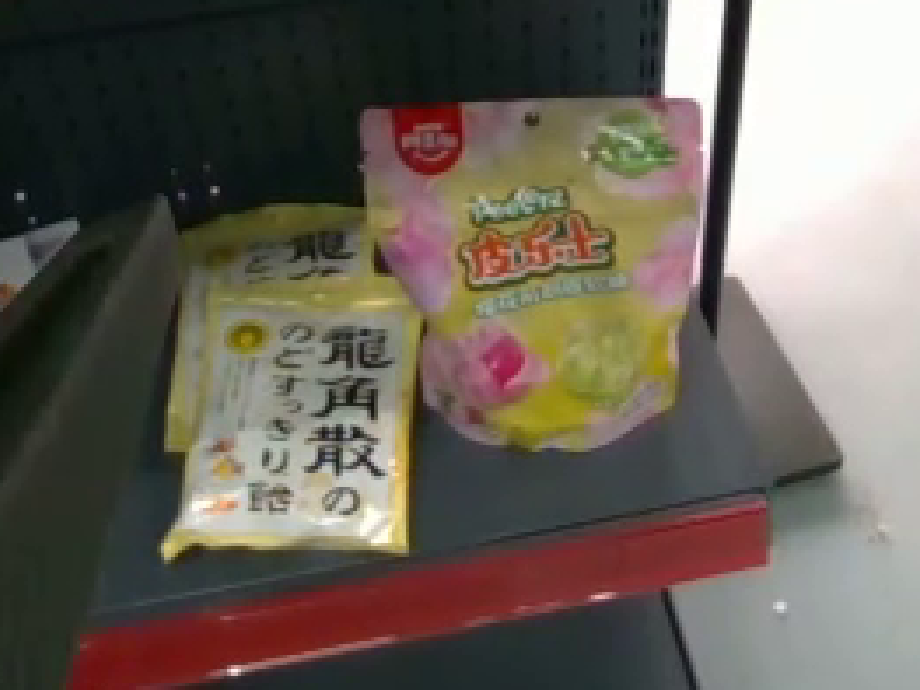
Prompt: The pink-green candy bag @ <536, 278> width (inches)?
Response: 6.3 in

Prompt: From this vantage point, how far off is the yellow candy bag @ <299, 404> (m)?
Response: 0.664 m

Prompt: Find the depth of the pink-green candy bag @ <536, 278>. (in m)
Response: 0.605 m

